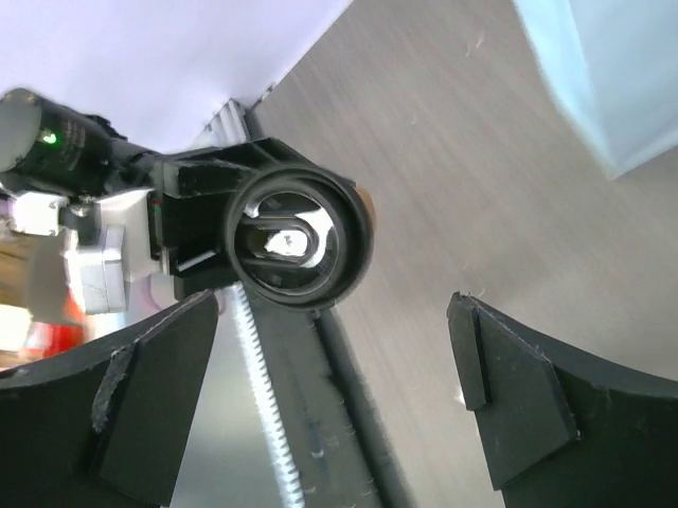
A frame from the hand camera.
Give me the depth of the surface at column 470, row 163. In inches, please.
18.5
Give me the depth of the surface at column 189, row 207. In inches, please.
10.6
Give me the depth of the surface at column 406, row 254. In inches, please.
19.4
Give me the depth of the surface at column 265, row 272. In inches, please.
9.8
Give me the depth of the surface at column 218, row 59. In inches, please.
28.3
